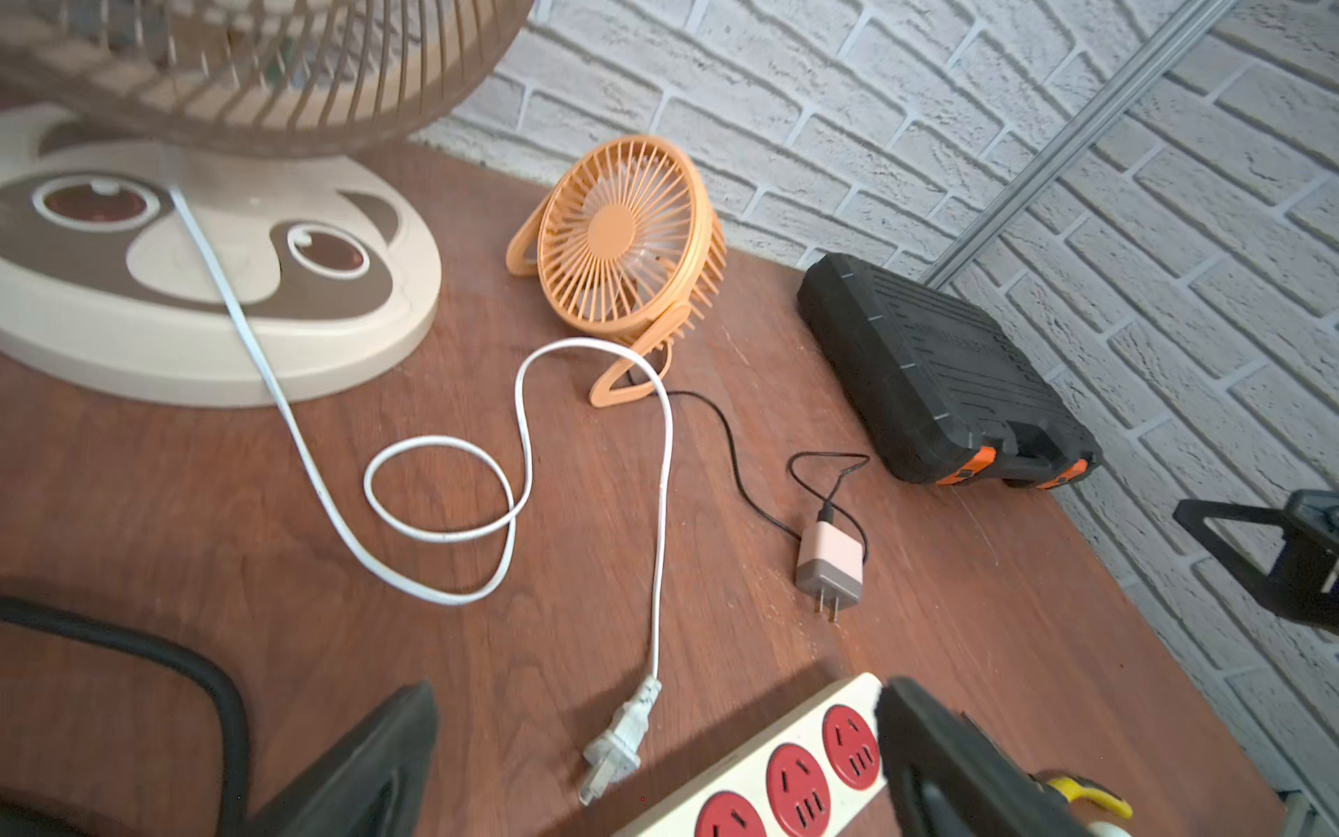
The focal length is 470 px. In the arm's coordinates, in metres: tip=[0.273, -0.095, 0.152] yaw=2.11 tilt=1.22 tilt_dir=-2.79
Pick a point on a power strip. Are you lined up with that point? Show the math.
Power strip: at (797, 782)
Going straight down, the gripper lands at: (497, 776)
Gap right in the image ≈ 0.132 m
Gap up in the image ≈ 0.001 m
Image right, in the arm's axes = (cos(yaw), sin(yaw)) = (cos(2.11), sin(2.11)) = (-0.513, 0.858)
Image up, in the arm's axes = (-sin(yaw), cos(yaw)) = (-0.858, -0.513)
Move = gap right × image right + gap up × image up = 0.132 × (-0.513, 0.858) + 0.001 × (-0.858, -0.513) = (-0.069, 0.113) m
Target = tip + move = (0.273, -0.095) + (-0.069, 0.113) = (0.204, 0.018) m
Distance to move = √((-0.069)² + 0.113²) = 0.132 m
Lined up (within 0.02 m)? 0.132 ≥ 0.02, so no
